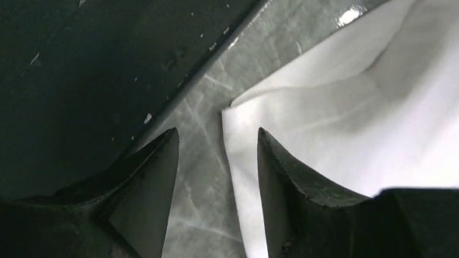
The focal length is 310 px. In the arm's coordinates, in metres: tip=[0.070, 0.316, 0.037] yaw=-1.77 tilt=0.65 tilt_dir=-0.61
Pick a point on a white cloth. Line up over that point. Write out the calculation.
White cloth: pixel (370, 108)
Spot straight below the gripper: (203, 117)
Gap right in the picture ≈ 0.092 m
Gap up in the picture ≈ 0.005 m
Picture right, in the arm's axes = (cos(yaw), sin(yaw)) = (cos(-1.77), sin(-1.77)) = (-0.198, -0.980)
Picture up, in the arm's axes = (-sin(yaw), cos(yaw)) = (0.980, -0.198)
Move = gap right * picture right + gap up * picture up = 0.092 * (-0.198, -0.980) + 0.005 * (0.980, -0.198) = (-0.013, -0.091) m
Target = tip + move = (0.070, 0.316) + (-0.013, -0.091) = (0.057, 0.225) m
Distance to move = sqrt((-0.013)^2 + (-0.091)^2) = 0.092 m
Already lined up (within 0.02 m)? 0.092 >= 0.02, so no
